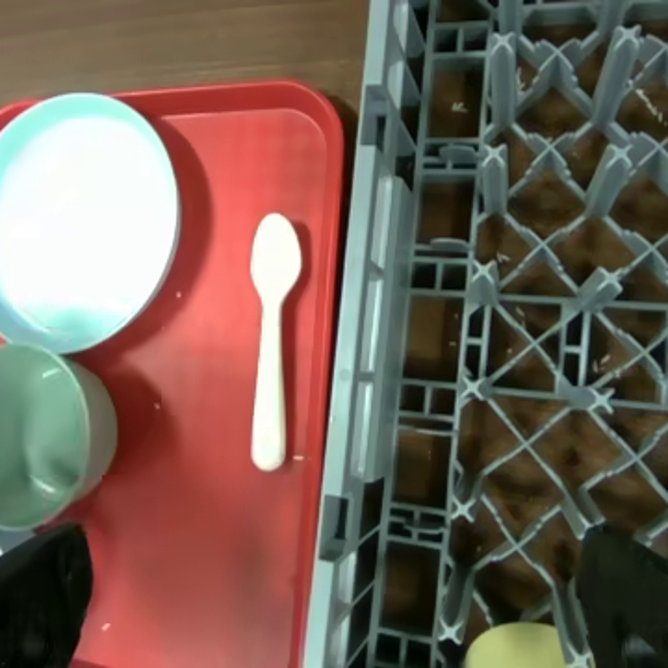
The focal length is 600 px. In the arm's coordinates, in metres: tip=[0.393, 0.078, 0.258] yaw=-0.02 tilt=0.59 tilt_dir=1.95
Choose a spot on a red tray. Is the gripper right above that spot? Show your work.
Red tray: pixel (197, 522)
Going straight down, the gripper lands at: (449, 442)
Offset right in the picture: about -0.162 m
Offset up in the picture: about -0.056 m
Picture right, in the arm's axes = (cos(yaw), sin(yaw)) = (cos(-0.02), sin(-0.02)) = (1.000, -0.020)
Picture up, in the arm's axes = (-sin(yaw), cos(yaw)) = (0.020, 1.000)
Move = offset right * picture right + offset up * picture up = -0.162 * (1.000, -0.020) + (-0.056) * (0.020, 1.000) = (-0.163, -0.053) m
New position = tip + move = (0.393, 0.078) + (-0.163, -0.053) = (0.230, 0.025) m
Distance to move = sqrt((-0.163)^2 + (-0.053)^2) = 0.171 m
Lined up (within 0.02 m)? 0.171 >= 0.02, so no
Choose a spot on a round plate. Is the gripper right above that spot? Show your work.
Round plate: pixel (69, 212)
Going straight down, the gripper lands at: (449, 442)
Offset right in the picture: about -0.270 m
Offset up in the picture: about 0.157 m
Picture right, in the arm's axes = (cos(yaw), sin(yaw)) = (cos(-0.02), sin(-0.02)) = (1.000, -0.020)
Picture up, in the arm's axes = (-sin(yaw), cos(yaw)) = (0.020, 1.000)
Move = offset right * picture right + offset up * picture up = -0.270 * (1.000, -0.020) + 0.157 * (0.020, 1.000) = (-0.267, 0.162) m
New position = tip + move = (0.393, 0.078) + (-0.267, 0.162) = (0.126, 0.240) m
Distance to move = sqrt((-0.267)^2 + 0.162^2) = 0.312 m
Lined up (within 0.02 m)? 0.312 >= 0.02, so no
